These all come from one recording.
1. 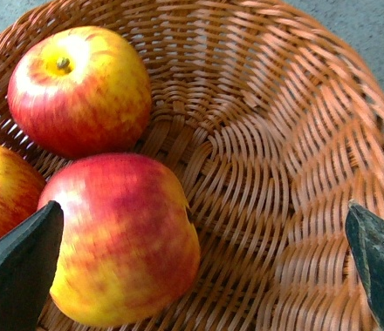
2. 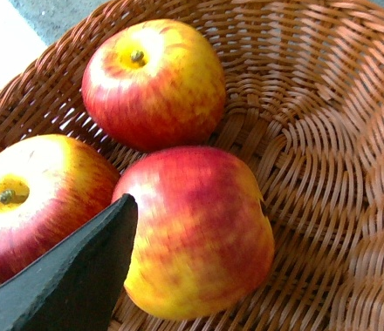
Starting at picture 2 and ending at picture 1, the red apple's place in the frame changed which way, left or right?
left
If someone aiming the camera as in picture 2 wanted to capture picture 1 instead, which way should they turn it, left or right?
right
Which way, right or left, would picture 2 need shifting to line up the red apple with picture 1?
left
